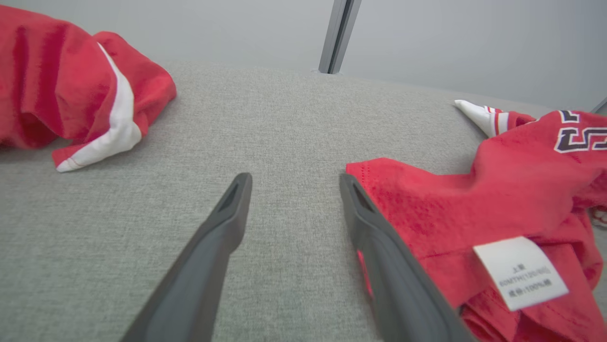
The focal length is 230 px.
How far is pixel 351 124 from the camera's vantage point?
0.838 ft

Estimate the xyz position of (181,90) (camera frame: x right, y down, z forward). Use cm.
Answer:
(-13.5, -8.4, 25.8)

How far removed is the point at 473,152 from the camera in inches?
10.01

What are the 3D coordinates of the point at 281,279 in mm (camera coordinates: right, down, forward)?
(-12, 68, 138)

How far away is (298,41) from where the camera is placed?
614mm

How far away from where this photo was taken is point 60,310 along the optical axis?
111 mm

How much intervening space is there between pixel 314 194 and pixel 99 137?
0.512ft

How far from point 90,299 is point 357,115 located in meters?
0.269

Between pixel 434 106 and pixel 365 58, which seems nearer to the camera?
pixel 434 106

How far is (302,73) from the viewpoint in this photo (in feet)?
1.103

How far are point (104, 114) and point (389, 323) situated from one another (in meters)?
0.187

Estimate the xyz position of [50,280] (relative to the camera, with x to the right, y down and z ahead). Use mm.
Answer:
(-136, 62, 119)

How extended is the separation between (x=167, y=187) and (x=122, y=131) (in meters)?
0.046

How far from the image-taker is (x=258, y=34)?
594 millimetres

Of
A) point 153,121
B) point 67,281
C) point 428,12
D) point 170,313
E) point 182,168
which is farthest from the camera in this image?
point 428,12

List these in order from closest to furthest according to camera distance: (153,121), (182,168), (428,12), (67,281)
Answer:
(67,281), (182,168), (153,121), (428,12)

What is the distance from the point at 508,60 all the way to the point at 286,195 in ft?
2.940

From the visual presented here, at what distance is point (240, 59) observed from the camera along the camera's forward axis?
2.061ft

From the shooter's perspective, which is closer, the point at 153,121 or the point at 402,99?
the point at 153,121

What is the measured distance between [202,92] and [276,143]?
4.57 inches

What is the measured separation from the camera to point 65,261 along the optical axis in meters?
0.126

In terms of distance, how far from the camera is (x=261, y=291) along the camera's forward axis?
133 mm

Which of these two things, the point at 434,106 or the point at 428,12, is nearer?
the point at 434,106
